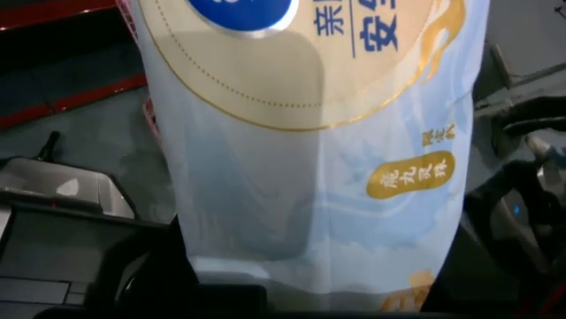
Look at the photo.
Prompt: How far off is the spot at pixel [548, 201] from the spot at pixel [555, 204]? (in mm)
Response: Just about 48 mm.

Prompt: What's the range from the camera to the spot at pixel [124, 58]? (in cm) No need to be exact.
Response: That's 106 cm.

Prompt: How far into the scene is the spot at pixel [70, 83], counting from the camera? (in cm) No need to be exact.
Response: Approximately 100 cm.

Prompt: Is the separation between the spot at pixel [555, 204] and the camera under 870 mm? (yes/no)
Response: no

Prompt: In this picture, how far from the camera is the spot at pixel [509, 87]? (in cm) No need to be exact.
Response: About 190 cm.

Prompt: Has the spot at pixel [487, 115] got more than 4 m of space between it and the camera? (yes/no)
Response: no

